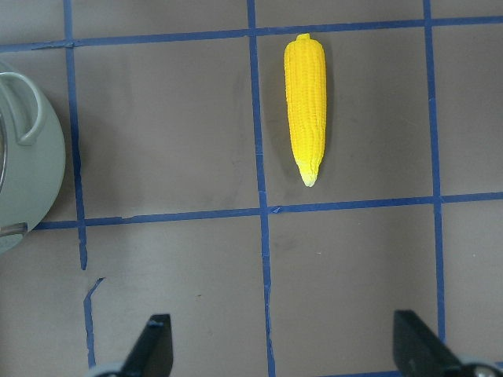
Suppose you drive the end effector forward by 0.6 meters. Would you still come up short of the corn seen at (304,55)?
No
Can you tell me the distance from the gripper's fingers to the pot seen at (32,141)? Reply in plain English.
The gap is 0.334 meters.
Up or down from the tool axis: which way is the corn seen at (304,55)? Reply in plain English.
Move up.
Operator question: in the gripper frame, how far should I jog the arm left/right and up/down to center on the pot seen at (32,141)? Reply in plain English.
It's 0.239 meters to the left and 0.084 meters up in the gripper's frame.
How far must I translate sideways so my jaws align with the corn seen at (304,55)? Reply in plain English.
From here, 0.048 meters to the right.
